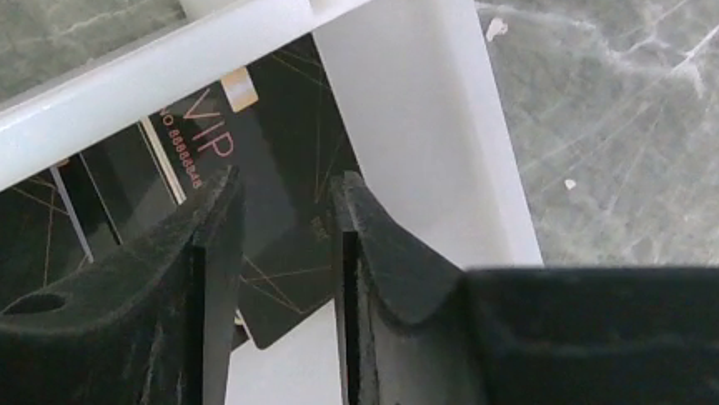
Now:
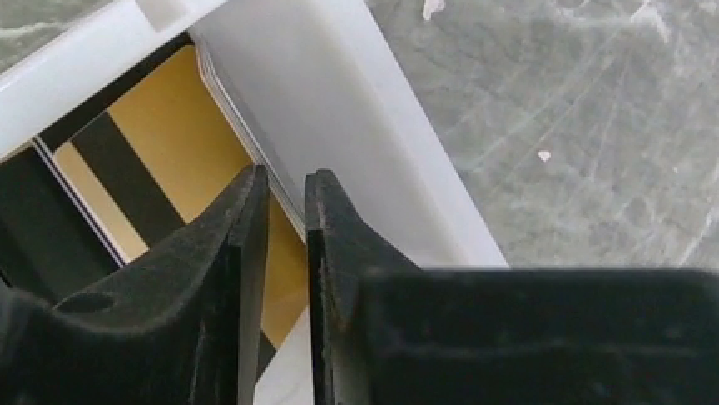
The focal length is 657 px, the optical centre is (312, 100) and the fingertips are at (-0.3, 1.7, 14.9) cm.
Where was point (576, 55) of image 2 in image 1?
[616, 96]
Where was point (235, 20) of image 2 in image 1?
[359, 20]
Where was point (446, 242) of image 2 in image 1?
[501, 250]
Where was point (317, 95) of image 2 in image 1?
[409, 98]
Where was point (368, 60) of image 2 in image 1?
[471, 77]
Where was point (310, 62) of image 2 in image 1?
[417, 70]
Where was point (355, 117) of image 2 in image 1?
[441, 124]
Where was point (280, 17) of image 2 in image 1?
[402, 23]
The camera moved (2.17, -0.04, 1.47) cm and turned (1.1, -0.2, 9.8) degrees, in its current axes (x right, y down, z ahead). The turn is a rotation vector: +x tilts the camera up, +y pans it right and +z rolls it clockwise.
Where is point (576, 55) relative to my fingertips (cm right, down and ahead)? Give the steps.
Match in image 1: (616, 96)
Lens distortion: small
Without the rotation = (616, 96) rotated by (-1.1, 0.2, -9.8) degrees = (615, 57)
Parallax in x = 615 − 576 = 39 px
Pixels from centre = 615 − 312 = 303 px
Depth = (focal length × move right − pixels from centre × move ahead) ÷ parallax = (657 × 2.17 − 303 × 1.47) ÷ 39 = (1425.69 − 445.41) ÷ 39 = 980.28 ÷ 39 = 25.1 cm
Right of the camera = (x − centre x) × depth ÷ focal length = (576 − 312) × 25.1 ÷ 657 = 10.1 cm
Down from the camera = (y − centre y) × depth ÷ focal length = (55 − 100) × 25.1 ÷ 657 = -1.7 cm
Offset = (right, down, depth) − fingertips = (10.1, -1.7, 25.1) − (-0.3, 1.7, 14.9) = (10.4, -3.4, 10.2) cm
Between the fingers? no
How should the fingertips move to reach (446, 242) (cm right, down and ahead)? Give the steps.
Match in image 1: (501, 250)
Lens distortion: small
Without the rotation = (501, 250) rotated by (-1.1, 0.2, -9.8) degrees = (528, 229)
Parallax in x = 528 − 446 = 82 px
Pixels from centre = 528 − 312 = 216 px
Depth = (focal length × move right − pixels from centre × move ahead) ÷ parallax = (657 × 2.17 − 216 × 1.47) ÷ 82 = (1425.69 − 317.52) ÷ 82 = 1108.17 ÷ 82 = 13.5 cm
Right of the camera = (x − centre x) × depth ÷ focal length = (446 − 312) × 13.5 ÷ 657 = 2.8 cm
Down from the camera = (y − centre y) × depth ÷ focal length = (242 − 100) × 13.5 ÷ 657 = 2.9 cm
Offset = (right, down, depth) − fingertips = (2.8, 2.9, 13.5) − (-0.3, 1.7, 14.9) = (3.1, 1.2, -1.4) cm
Between the fingers? maybe
